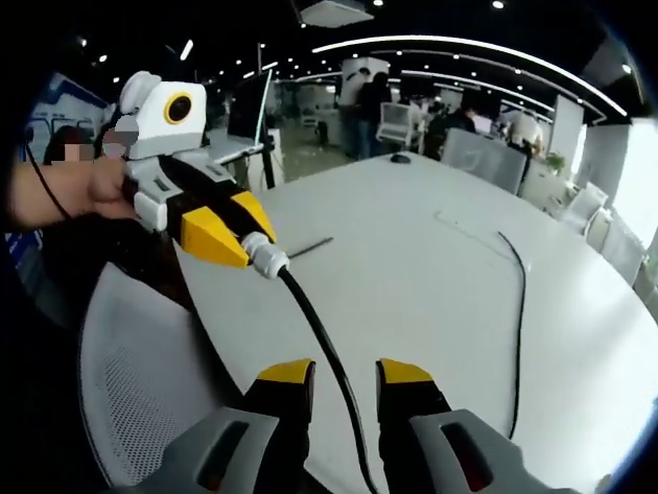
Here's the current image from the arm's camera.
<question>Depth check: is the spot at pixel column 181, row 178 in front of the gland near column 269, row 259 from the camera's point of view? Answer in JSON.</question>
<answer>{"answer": false}</answer>
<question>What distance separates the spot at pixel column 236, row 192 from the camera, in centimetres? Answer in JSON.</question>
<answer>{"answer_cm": 15.4}</answer>
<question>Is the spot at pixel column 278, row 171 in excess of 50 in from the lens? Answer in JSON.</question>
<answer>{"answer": true}</answer>
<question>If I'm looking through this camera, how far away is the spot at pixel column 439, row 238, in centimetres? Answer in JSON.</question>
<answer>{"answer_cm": 47.1}</answer>
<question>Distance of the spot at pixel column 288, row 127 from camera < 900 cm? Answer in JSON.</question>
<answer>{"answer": true}</answer>
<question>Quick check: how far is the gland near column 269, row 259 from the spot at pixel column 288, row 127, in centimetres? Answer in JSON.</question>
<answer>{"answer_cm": 514.2}</answer>
